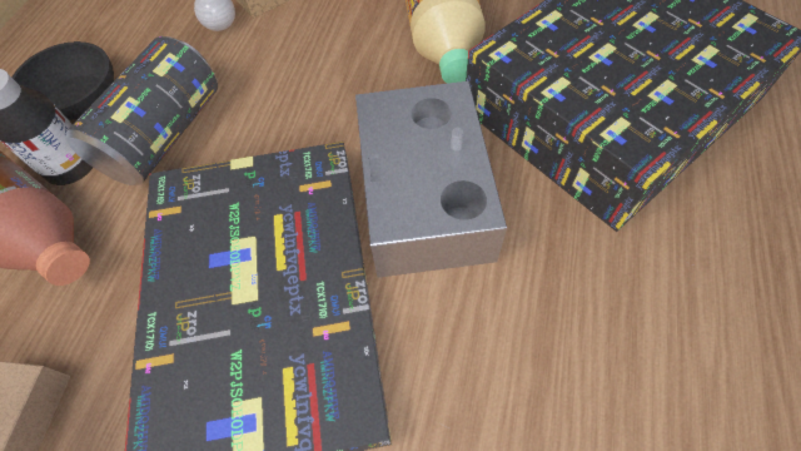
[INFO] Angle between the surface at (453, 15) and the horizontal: 33°
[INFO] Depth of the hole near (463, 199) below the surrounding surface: 35 mm
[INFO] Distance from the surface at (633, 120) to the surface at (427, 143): 149 mm
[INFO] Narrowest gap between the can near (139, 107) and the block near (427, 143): 141 mm
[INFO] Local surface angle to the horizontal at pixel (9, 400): 0°
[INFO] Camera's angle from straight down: 30°
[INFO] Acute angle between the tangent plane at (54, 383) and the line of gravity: 0°
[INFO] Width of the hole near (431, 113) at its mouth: 32 mm
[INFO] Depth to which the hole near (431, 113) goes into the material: 22 mm
